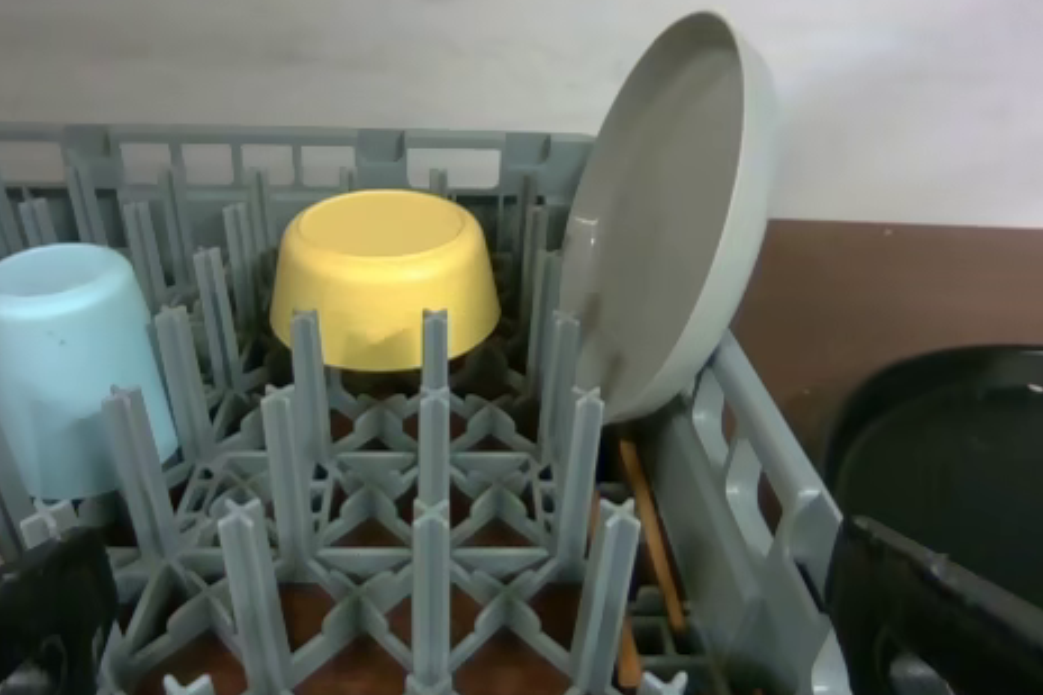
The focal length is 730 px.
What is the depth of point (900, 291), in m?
0.52
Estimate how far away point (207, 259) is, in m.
0.36
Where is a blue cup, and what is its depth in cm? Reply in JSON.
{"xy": [57, 300], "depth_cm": 25.9}
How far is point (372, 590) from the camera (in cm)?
26.8
